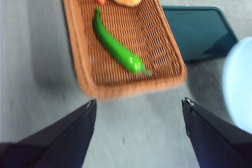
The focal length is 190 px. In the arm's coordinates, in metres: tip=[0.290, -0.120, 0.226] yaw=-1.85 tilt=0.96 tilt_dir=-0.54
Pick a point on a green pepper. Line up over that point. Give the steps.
Green pepper: pixel (118, 48)
Where the gripper would land: (92, 151)
Error right in the picture ≈ 0.017 m
Error up in the picture ≈ 0.168 m
Picture right, in the arm's axes = (cos(yaw), sin(yaw)) = (cos(-1.85), sin(-1.85)) = (-0.276, -0.961)
Picture up, in the arm's axes = (-sin(yaw), cos(yaw)) = (0.961, -0.276)
Move = error right × picture right + error up × picture up = 0.017 × (-0.276, -0.961) + 0.168 × (0.961, -0.276) = (0.157, -0.063) m
Goal = tip + move = (0.290, -0.120) + (0.157, -0.063) = (0.447, -0.183) m
Length of the move = √(0.157² + (-0.063)²) = 0.169 m
Lined up already (within 0.02 m)? 0.169 ≥ 0.02, so no
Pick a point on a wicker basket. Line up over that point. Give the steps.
Wicker basket: pixel (73, 39)
Where the gripper would land: (92, 151)
Error right in the picture ≈ -0.061 m
Error up in the picture ≈ 0.151 m
Picture right, in the arm's axes = (cos(yaw), sin(yaw)) = (cos(-1.85), sin(-1.85)) = (-0.276, -0.961)
Picture up, in the arm's axes = (-sin(yaw), cos(yaw)) = (0.961, -0.276)
Move = error right × picture right + error up × picture up = -0.061 × (-0.276, -0.961) + 0.151 × (0.961, -0.276) = (0.162, 0.017) m
Goal = tip + move = (0.290, -0.120) + (0.162, 0.017) = (0.452, -0.103) m
Length of the move = √(0.162² + 0.017²) = 0.163 m
Lined up already (within 0.02 m)? 0.163 ≥ 0.02, so no
